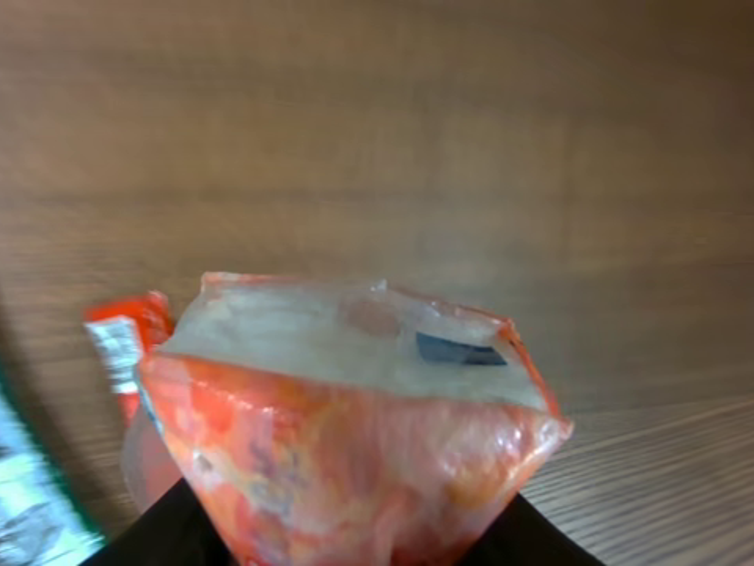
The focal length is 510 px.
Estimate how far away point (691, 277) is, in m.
0.383
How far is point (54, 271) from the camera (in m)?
0.220
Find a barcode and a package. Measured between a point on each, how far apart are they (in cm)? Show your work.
Barcode: at (115, 330), depth ≈ 22.9 cm
Package: at (352, 406), depth ≈ 6.3 cm
Offset across the image ≈ 10.4 cm
Depth offset = 22.9 - 6.3 = 16.6 cm
Straight-line distance = √(offset across the image² + depth offset²) = √(10.4² + 16.6²) = 19.6 cm
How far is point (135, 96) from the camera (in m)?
0.230
